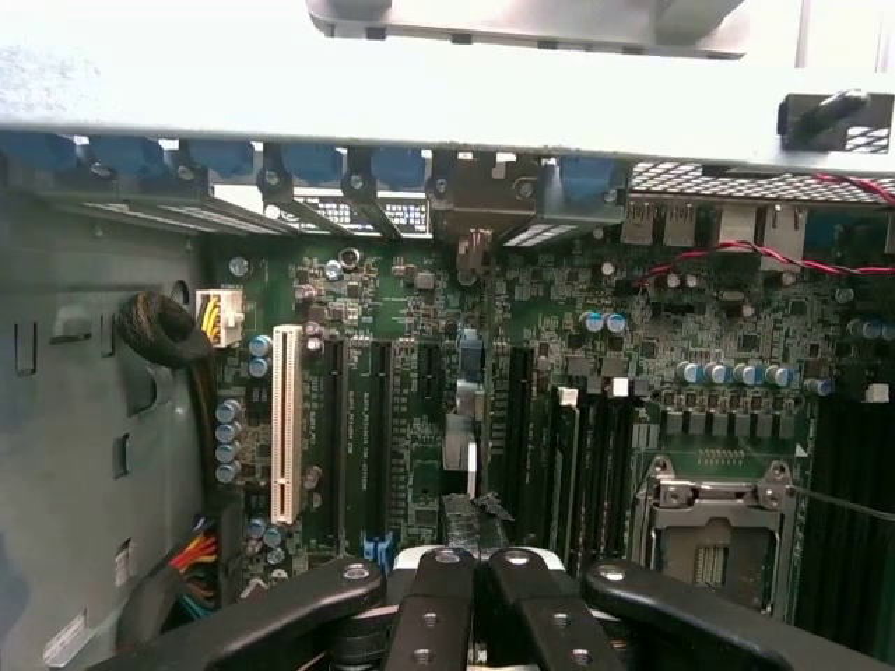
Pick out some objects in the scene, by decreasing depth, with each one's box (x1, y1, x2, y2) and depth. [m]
black RAM slot: [366, 341, 393, 538], 0.245 m
blue capacitor: [246, 517, 267, 540], 0.245 m
blue capacitor: [263, 526, 284, 548], 0.245 m
green computer motherboard: [213, 226, 891, 619], 0.241 m
blue capacitor: [215, 461, 241, 484], 0.241 m
blue capacitor: [215, 442, 241, 464], 0.241 m
blue capacitor: [215, 398, 242, 424], 0.240 m
blue capacitor: [215, 422, 242, 443], 0.239 m
black RAM slot: [502, 347, 534, 542], 0.239 m
blue capacitor: [606, 313, 626, 334], 0.238 m
blue capacitor: [248, 358, 270, 379], 0.238 m
black expansion slot: [323, 340, 348, 554], 0.237 m
blue capacitor: [248, 336, 273, 358], 0.237 m
blue capacitor: [579, 312, 606, 333], 0.237 m
white PCI slot: [271, 324, 303, 524], 0.232 m
white power connector: [196, 289, 245, 348], 0.224 m
multicolored wire bundle: [169, 520, 217, 619], 0.219 m
blue plastic clip: [0, 131, 77, 172], 0.123 m
blue plastic clip: [558, 157, 615, 201], 0.122 m
blue plastic clip: [90, 136, 166, 178], 0.120 m

